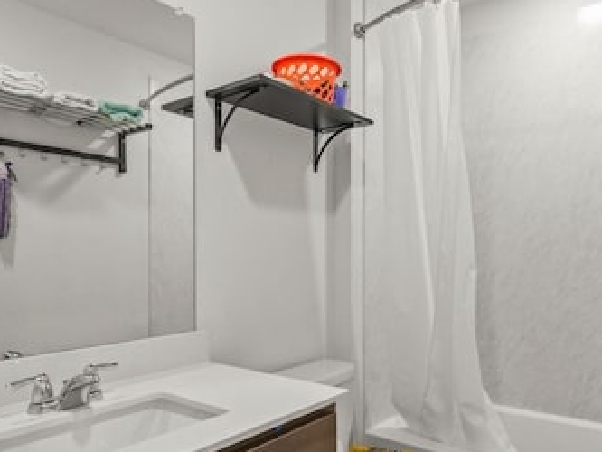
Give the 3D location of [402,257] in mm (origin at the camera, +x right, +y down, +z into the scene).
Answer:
(414, 131, 1993)

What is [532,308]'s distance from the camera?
2.35 meters

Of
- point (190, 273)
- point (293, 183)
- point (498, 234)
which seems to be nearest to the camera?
point (190, 273)

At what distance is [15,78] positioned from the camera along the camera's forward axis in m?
1.30

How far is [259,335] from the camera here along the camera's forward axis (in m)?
1.85

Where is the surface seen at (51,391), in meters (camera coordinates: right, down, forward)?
(-0.57, 0.39, 1.20)

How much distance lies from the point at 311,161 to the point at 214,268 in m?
0.68

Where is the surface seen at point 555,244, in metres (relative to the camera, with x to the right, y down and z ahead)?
(1.22, 0.09, 2.29)

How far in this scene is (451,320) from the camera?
1.87 m

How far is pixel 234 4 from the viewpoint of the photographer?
72.5 inches

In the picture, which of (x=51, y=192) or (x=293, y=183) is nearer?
(x=51, y=192)

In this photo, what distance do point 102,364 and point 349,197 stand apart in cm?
121

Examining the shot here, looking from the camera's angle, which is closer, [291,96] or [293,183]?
[291,96]

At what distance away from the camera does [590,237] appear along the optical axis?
7.19 ft

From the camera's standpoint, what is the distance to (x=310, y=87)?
1.82 m

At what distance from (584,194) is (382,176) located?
3.09 feet

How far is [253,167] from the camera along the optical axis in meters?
1.89

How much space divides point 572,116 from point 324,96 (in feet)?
4.13

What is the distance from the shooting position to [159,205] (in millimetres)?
1586

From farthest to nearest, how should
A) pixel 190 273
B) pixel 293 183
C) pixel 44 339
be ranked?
pixel 293 183 → pixel 190 273 → pixel 44 339

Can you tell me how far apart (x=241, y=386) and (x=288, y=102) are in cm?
97

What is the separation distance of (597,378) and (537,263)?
0.59m

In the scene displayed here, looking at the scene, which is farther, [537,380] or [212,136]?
[537,380]
